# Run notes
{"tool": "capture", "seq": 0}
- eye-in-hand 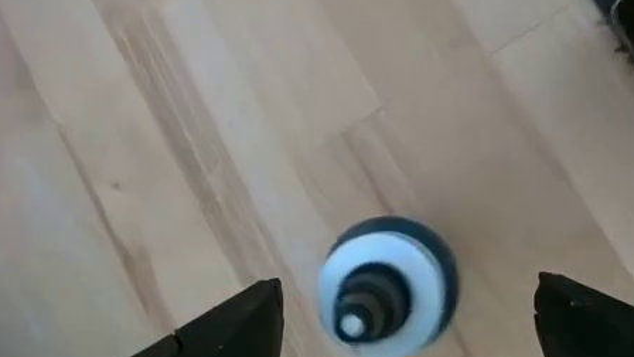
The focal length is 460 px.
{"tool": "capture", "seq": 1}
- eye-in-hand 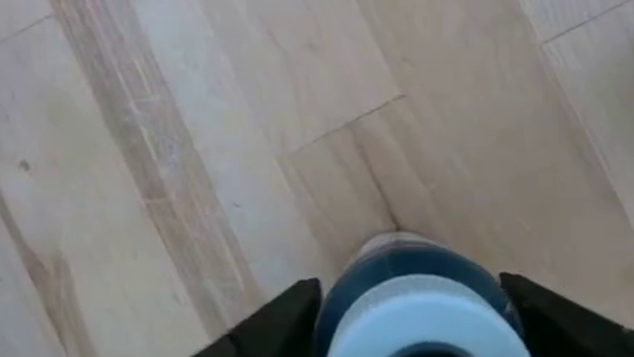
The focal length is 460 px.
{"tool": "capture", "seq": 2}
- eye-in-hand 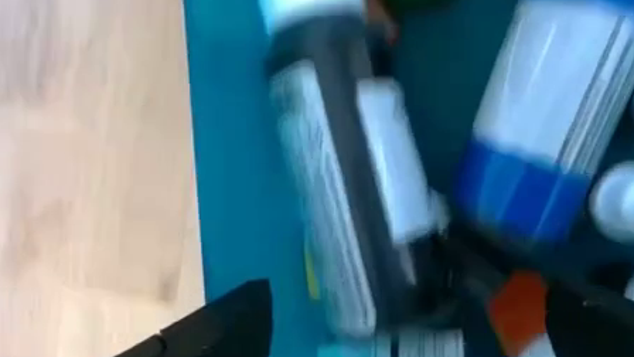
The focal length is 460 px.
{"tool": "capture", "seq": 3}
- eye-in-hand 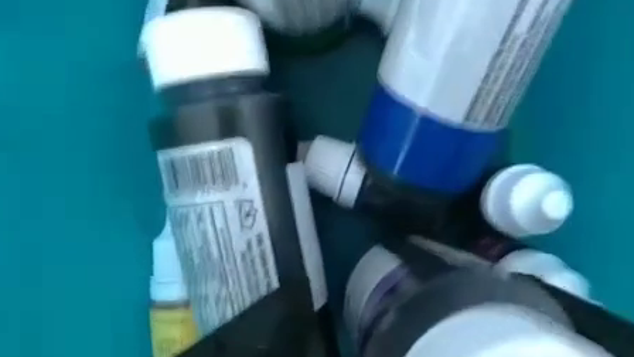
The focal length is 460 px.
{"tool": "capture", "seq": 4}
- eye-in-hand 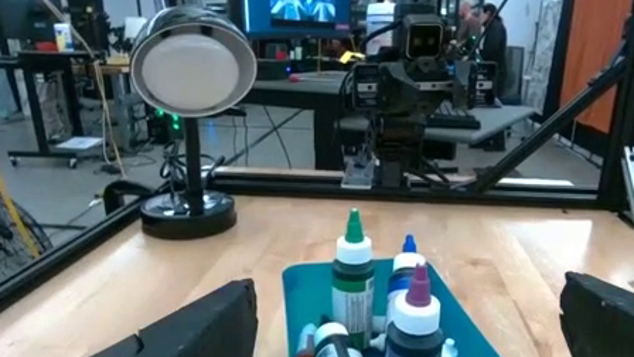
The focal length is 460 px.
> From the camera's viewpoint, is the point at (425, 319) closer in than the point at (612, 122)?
Yes
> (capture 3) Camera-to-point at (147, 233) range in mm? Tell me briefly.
The depth at the point at (147, 233) is 142mm.
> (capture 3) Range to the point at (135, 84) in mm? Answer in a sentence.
The distance from the camera to the point at (135, 84) is 142mm.
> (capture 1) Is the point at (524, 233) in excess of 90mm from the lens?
Yes
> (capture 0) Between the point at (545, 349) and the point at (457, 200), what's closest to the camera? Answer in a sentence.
Of the point at (545, 349) and the point at (457, 200), the camera is closer to the point at (545, 349).
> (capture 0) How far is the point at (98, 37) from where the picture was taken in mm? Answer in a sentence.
From where the picture was taken, the point at (98, 37) is about 240mm away.
